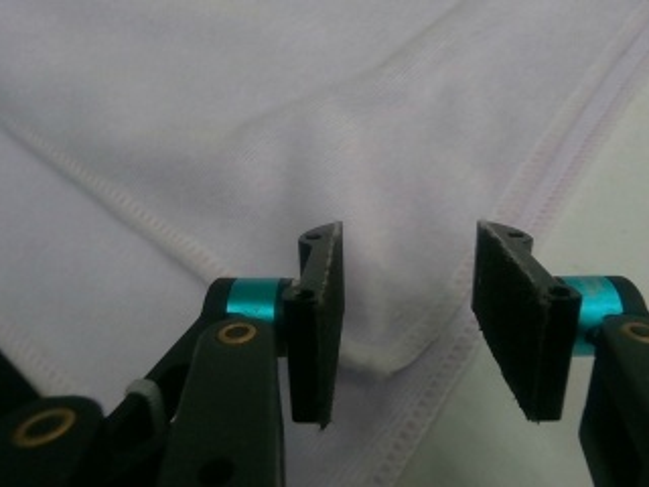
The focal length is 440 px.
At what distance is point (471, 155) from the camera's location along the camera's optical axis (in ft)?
0.47

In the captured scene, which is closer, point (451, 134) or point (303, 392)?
point (303, 392)

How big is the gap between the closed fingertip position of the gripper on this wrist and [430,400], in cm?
3.4

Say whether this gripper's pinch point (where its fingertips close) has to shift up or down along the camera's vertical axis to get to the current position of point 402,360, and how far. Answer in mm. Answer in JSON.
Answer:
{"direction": "down", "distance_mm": 25}

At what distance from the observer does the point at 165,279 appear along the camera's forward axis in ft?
0.44

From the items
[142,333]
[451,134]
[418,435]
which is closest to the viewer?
[418,435]

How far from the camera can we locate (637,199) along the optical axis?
5.13 inches

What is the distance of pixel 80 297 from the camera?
135mm

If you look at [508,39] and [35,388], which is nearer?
[35,388]

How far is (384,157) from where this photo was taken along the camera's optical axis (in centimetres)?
14.8

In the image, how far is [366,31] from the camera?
18.1 centimetres

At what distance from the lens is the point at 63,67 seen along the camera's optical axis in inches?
7.27

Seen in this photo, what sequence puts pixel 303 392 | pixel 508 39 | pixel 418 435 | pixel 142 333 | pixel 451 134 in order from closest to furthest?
pixel 303 392 → pixel 418 435 → pixel 142 333 → pixel 451 134 → pixel 508 39

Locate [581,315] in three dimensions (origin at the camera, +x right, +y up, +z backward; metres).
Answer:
(0.044, -0.012, -0.071)

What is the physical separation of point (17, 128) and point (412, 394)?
16.7 centimetres

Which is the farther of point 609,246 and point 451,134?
point 451,134

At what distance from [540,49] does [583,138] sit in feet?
0.16

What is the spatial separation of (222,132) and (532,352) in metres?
0.13

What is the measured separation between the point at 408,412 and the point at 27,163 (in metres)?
0.15

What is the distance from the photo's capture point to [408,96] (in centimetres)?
16.0

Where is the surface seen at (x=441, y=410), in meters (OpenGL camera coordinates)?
(0.029, -0.042, -0.107)

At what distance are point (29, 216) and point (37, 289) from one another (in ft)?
0.09

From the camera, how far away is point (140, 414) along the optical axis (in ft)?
0.21

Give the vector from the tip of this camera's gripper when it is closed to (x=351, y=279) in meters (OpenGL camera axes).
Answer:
(-0.012, -0.003, -0.005)

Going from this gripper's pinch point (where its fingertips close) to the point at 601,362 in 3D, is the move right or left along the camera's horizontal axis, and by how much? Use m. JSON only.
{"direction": "right", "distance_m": 0.023}

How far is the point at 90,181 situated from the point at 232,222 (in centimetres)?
5.3

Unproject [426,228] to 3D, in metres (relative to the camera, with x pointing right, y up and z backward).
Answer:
(0.031, 0.005, -0.133)
